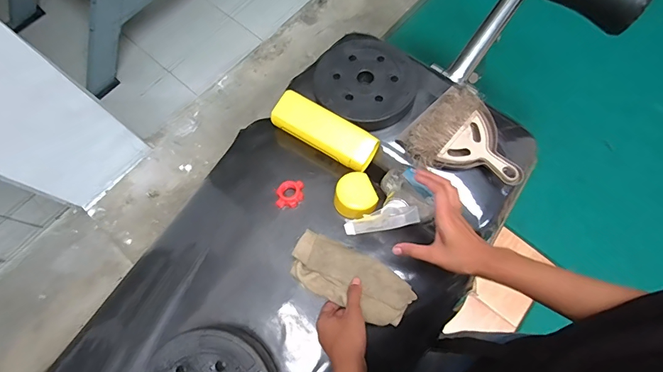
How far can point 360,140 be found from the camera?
25.24 inches

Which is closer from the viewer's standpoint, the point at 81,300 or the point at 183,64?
the point at 81,300

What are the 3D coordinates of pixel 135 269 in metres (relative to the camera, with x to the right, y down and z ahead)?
(-0.325, 0.137, 0.664)

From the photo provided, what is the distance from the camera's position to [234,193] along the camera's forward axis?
65.5 cm

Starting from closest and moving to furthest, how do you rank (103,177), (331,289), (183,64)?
(331,289), (103,177), (183,64)

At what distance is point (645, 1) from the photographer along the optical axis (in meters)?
0.770

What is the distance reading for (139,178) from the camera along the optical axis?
1.293m

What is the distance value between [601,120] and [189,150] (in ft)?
4.543

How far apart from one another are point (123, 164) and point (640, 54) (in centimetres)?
168.1

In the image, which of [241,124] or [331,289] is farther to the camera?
[241,124]

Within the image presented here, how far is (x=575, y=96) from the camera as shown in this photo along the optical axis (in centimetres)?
131.8

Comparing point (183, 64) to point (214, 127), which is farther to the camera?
point (183, 64)

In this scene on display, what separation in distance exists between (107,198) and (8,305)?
0.422 m

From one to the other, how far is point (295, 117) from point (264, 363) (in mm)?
372

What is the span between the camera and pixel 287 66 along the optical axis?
54.96 inches

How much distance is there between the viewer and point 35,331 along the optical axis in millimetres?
1214

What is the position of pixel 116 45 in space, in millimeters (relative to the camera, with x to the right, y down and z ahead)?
(-904, -590, 1649)

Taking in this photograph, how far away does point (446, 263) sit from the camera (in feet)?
1.600

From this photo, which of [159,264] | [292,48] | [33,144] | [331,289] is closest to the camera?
[331,289]

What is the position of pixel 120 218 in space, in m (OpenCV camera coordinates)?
(-0.659, 0.100, 1.246)

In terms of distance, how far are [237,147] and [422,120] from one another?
12.28 inches

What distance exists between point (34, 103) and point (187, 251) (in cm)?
63.4

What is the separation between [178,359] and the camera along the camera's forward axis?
0.542m
